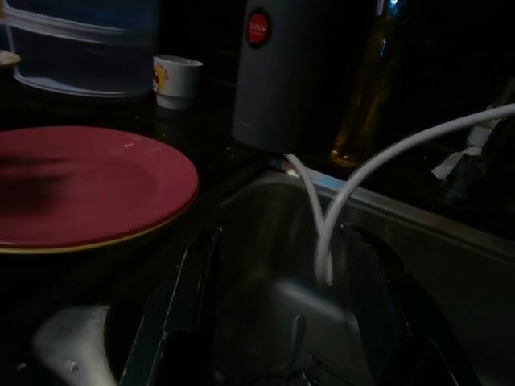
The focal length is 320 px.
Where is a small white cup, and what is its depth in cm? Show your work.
Position in the image: (175, 80)
Edge pixels: (153, 79), (198, 87)
Apparent size = sqrt((198 - 153)^2 + (87 - 79)^2) = 46 px
Real size: about 7.8 cm
Depth = focal length * real size / apparent size = 320 * 7.8 / 46 = 54.3 cm
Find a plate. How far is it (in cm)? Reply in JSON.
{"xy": [83, 188], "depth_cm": 29.9}
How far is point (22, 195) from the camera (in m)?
0.271
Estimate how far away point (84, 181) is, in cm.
30.9
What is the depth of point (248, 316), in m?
0.481
